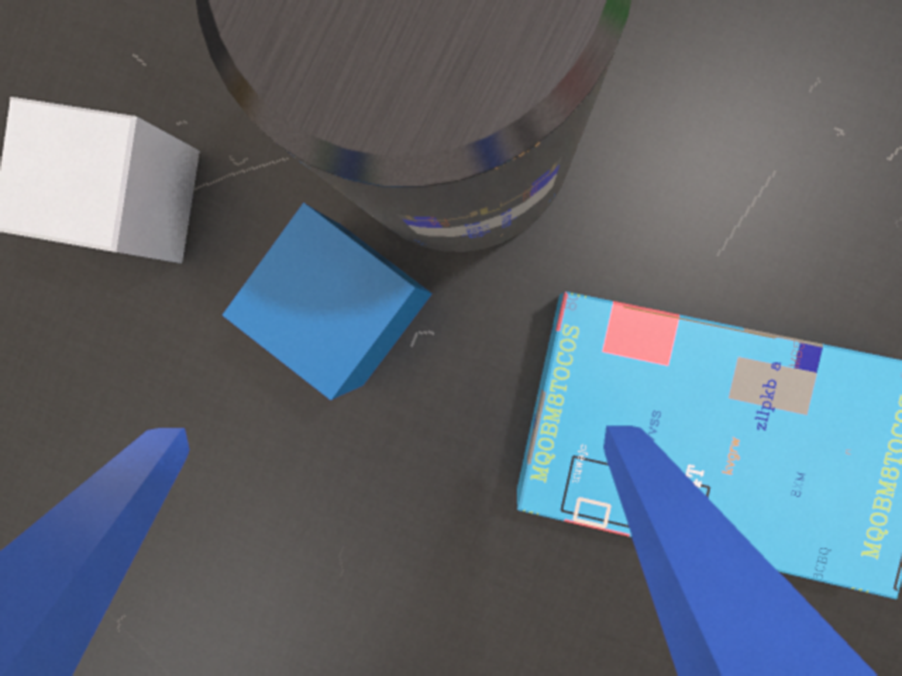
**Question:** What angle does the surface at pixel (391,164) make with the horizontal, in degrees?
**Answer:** Around 45°

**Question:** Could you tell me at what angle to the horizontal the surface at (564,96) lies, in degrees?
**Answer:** Around 45°

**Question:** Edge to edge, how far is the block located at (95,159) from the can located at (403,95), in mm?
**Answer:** Around 52 mm

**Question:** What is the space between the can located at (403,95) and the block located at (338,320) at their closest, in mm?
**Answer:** Around 8 mm

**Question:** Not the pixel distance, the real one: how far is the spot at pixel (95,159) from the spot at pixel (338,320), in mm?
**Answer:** Around 84 mm

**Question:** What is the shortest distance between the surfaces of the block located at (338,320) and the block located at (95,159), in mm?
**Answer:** Around 37 mm

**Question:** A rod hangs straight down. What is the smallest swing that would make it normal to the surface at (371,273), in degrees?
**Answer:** Around 0°

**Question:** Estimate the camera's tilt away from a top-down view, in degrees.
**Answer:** Around 6°

